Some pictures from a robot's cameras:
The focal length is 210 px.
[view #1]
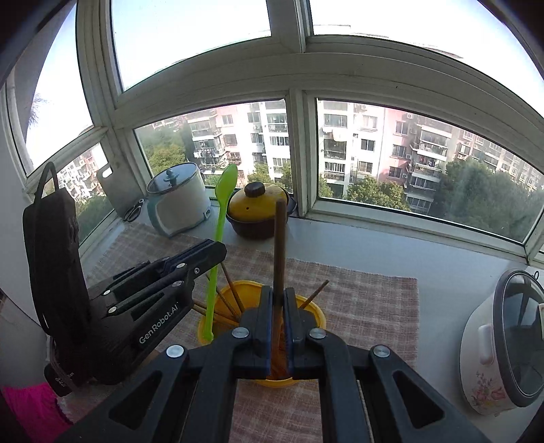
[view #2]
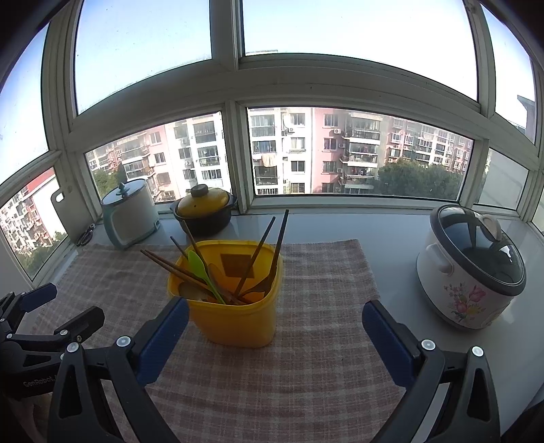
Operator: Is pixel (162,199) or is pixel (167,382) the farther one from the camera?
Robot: Pixel (162,199).
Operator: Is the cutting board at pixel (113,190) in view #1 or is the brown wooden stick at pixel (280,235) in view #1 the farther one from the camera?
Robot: The cutting board.
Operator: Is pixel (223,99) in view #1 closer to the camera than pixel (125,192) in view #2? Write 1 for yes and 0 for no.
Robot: 1
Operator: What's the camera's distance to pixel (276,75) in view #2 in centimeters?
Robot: 38.4 cm.
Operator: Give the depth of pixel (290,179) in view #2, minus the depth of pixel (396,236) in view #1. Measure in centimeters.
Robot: 14.4 cm.
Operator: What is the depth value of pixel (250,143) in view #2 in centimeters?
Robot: 55.5 cm.
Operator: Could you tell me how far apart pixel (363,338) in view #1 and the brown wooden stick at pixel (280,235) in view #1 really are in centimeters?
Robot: 31.9 cm.
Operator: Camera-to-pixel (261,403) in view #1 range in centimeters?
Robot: 26.0 cm.
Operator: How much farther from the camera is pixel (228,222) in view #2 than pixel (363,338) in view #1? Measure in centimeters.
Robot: 25.1 cm.
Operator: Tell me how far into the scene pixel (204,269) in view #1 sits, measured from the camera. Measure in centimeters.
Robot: 16.2 cm.
